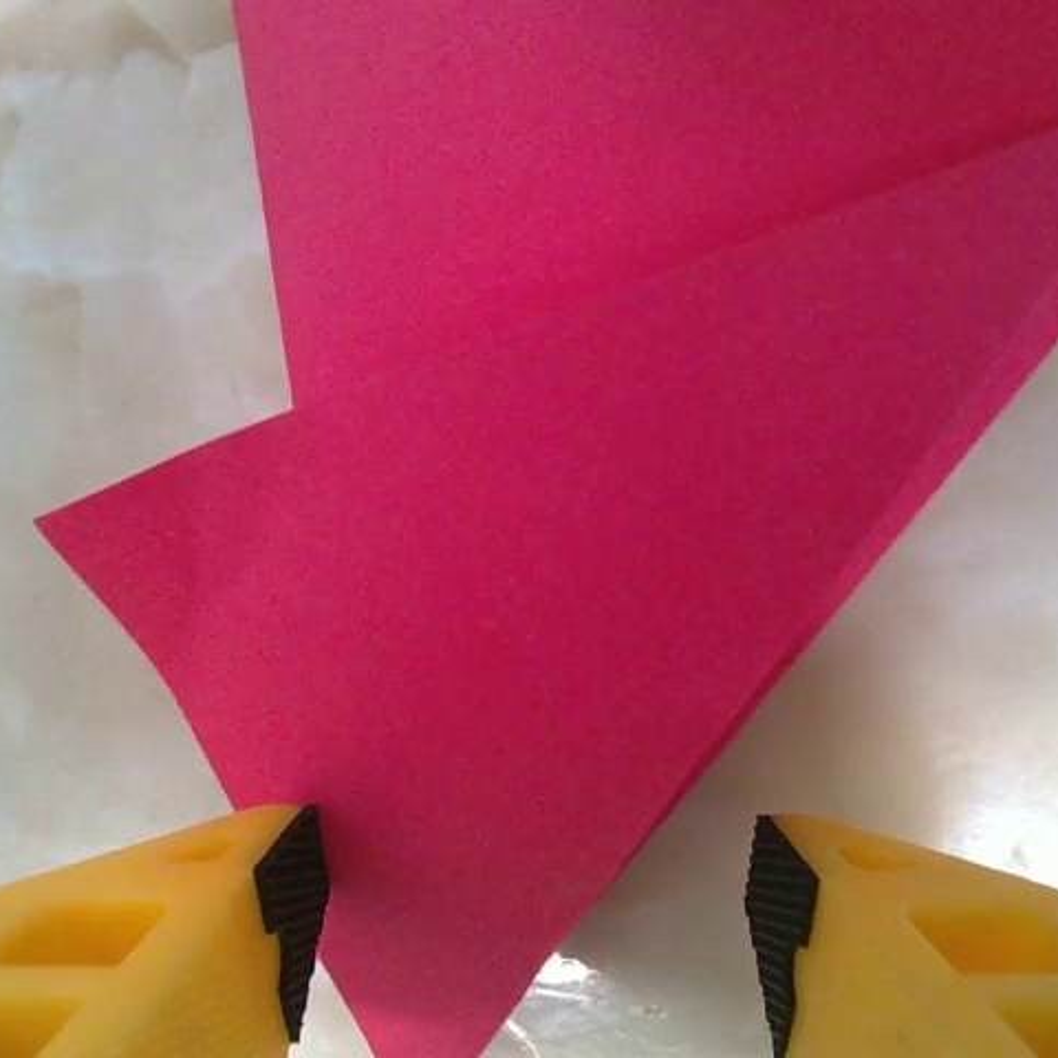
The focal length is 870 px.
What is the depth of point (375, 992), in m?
0.111
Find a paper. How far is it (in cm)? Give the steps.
Location: (468, 605)
Edges: (251, 99), (852, 586)
Size in the image = sqrt((852 - 251)^2 + (586 - 99)^2) = 774 px
Real size: about 9.8 cm
Distance = focal length * real size / size in the image = 870 * 9.8 / 774 = 11.0 cm
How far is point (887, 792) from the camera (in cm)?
10.2
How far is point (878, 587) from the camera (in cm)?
10.1
